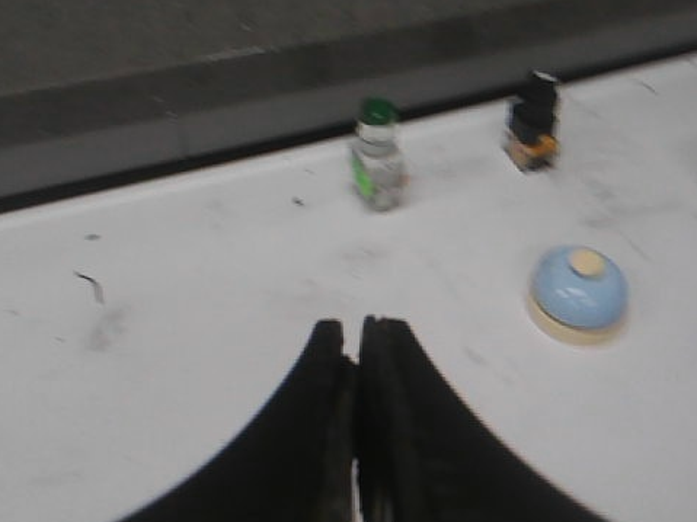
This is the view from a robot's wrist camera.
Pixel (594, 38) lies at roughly 61.4 centimetres from the camera.
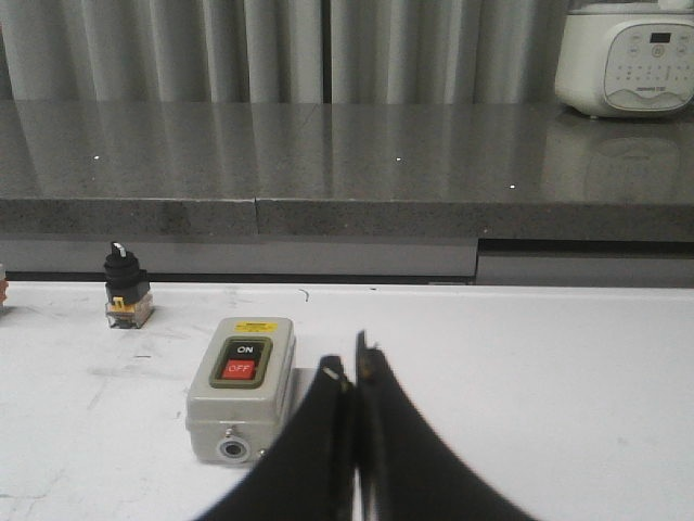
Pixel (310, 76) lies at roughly 108.3 centimetres from the camera.
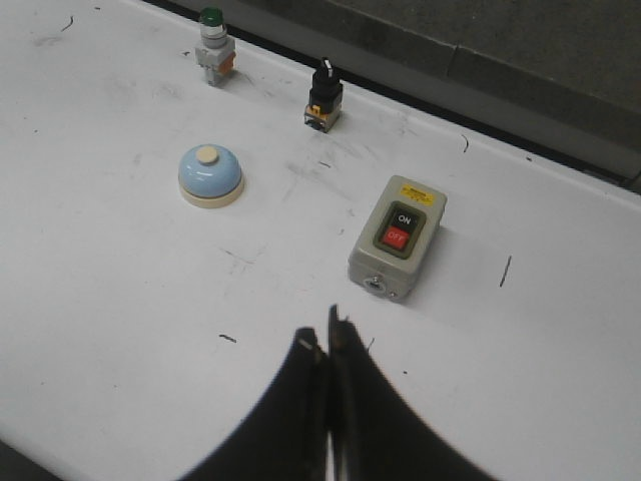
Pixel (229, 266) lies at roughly 44.1 centimetres from the camera.
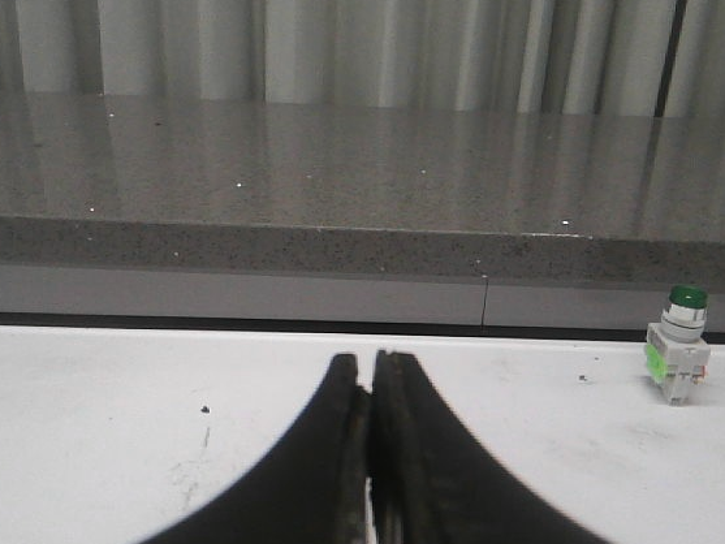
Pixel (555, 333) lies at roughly 56.0 centimetres from the camera.
